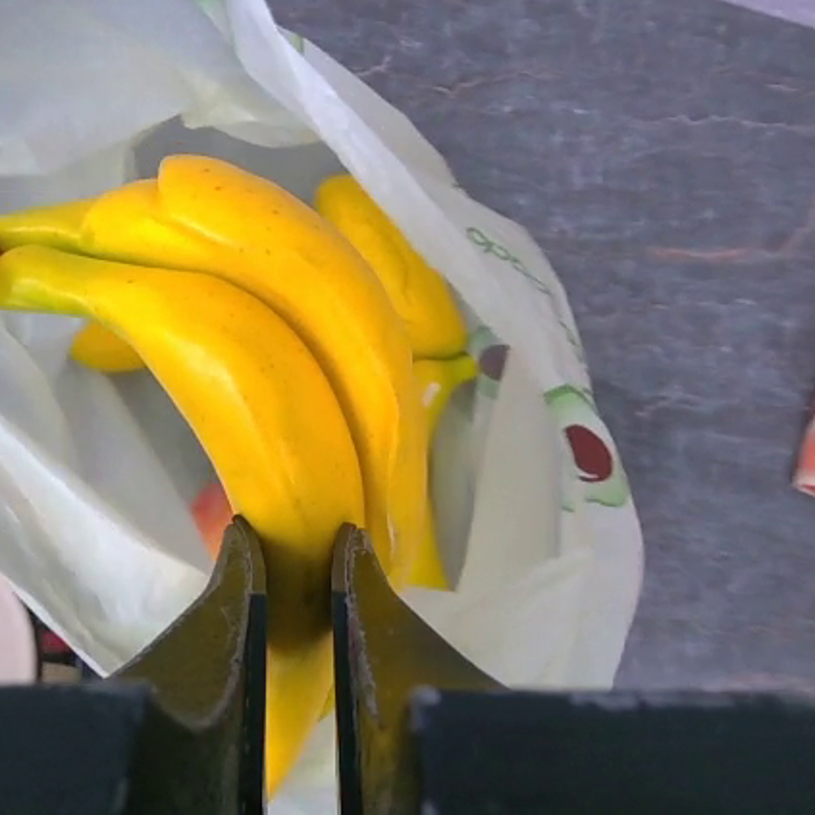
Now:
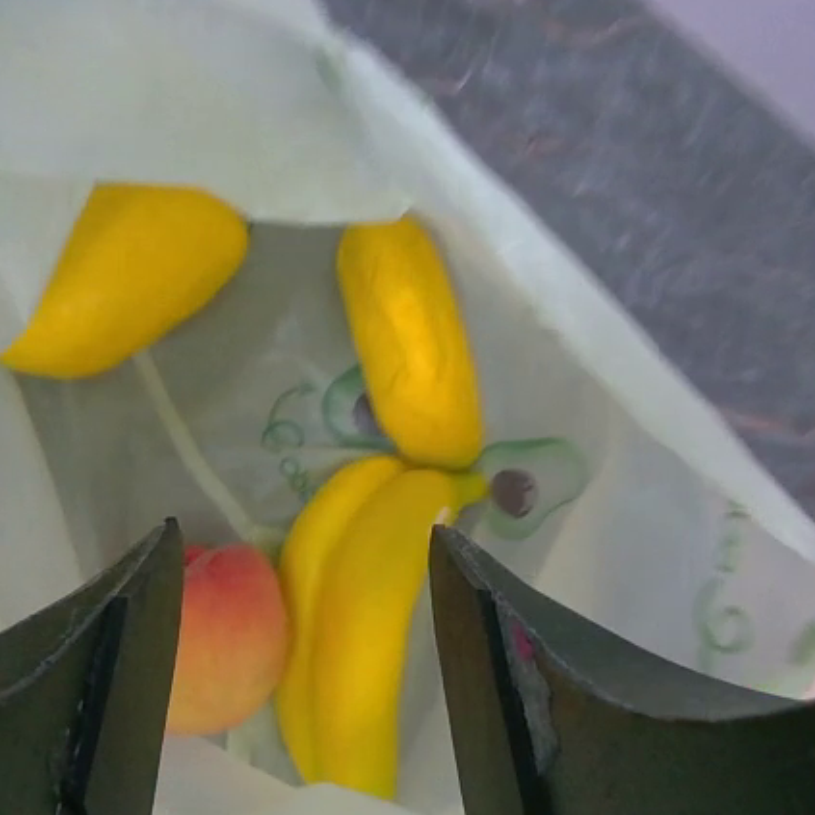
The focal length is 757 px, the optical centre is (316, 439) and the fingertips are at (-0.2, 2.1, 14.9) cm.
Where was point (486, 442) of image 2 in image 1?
[470, 329]
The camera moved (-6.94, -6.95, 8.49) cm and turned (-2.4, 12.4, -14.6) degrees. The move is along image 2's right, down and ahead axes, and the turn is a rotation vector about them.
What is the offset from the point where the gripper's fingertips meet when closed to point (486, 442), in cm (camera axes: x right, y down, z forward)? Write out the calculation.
Same point in image 1: (470, 329)
Lens distortion: small
Without the rotation = (470, 329) rotated by (2.4, -12.4, 14.6) degrees = (332, 321)
Shift in x = 332 - 486 = -154 px
Pixels from centre = 332 - 316 = 16 px
Depth = (focal length * move right - pixels from centre * move ahead) / shift = (757 * (-6.94) - 16 * 8.49) / (-154) = (-5253.58 - 135.84) / (-154) = -5389.42 / (-154) = 35.0 cm
Right of the camera = (x - centre x) * depth / focal length = (486 - 316) * 35.0 / 757 = 7.9 cm
Down from the camera = (y - centre y) * depth / focal length = (442 - 439) * 35.0 / 757 = 0.1 cm
From the fingertips = (right, down, depth) - fingertips = (7.9, 0.1, 35.0) - (-0.2, 2.1, 14.9) = (8.1, -2.0, 20.1) cm
Between the fingers? no
